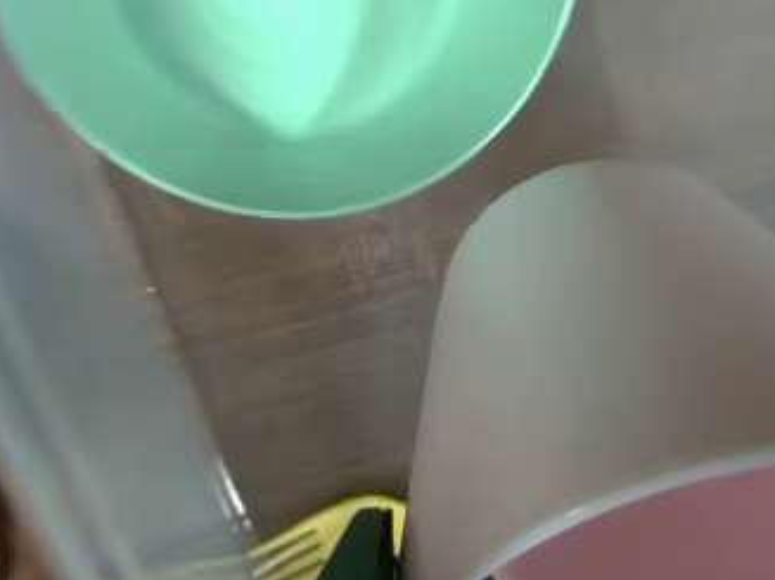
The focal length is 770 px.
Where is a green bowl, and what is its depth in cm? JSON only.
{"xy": [283, 8], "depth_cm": 19.4}
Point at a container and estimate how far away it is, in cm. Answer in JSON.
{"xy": [178, 344], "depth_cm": 22.7}
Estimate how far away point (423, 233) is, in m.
0.234
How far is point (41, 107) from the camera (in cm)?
20.1
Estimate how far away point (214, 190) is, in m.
0.162
